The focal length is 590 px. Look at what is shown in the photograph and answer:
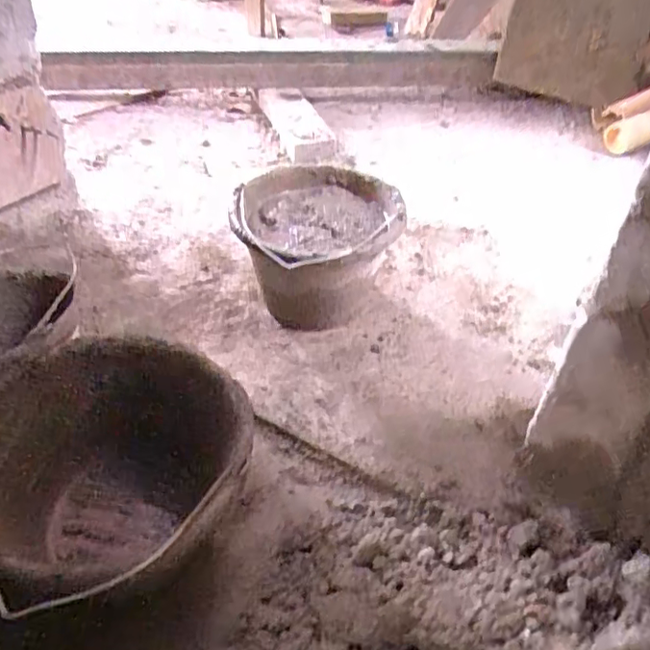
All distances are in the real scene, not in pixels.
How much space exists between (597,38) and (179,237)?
1.045 meters

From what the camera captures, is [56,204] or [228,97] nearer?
[56,204]

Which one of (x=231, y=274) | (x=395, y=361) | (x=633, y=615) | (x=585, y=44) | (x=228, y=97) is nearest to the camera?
(x=633, y=615)

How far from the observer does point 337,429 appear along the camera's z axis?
70.3cm

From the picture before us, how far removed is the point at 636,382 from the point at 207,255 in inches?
26.06

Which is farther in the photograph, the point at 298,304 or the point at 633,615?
the point at 298,304

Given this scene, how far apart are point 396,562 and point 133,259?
63.2cm

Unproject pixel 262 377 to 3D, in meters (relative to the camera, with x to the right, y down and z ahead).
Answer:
(-0.081, 0.068, 0.767)

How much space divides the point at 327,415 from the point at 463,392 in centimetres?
17.9

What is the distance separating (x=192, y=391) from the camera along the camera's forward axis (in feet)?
1.853

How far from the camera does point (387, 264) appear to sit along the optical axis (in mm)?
955

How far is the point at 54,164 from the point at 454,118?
853mm

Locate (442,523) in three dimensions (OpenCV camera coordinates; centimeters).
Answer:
(12.3, 20.8, 61.6)

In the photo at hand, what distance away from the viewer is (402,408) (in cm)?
73.8

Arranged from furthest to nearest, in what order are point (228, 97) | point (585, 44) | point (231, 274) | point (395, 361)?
point (228, 97), point (585, 44), point (231, 274), point (395, 361)

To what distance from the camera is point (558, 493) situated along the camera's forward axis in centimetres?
62.4

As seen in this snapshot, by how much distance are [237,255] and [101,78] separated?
2.235 ft

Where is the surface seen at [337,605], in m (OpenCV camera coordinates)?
(0.012, 0.253, 0.532)

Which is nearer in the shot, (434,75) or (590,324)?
(590,324)

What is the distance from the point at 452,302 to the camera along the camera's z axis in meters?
0.891

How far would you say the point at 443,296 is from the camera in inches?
35.62

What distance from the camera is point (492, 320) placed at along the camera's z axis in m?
0.857

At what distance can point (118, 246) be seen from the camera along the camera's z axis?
3.155 feet
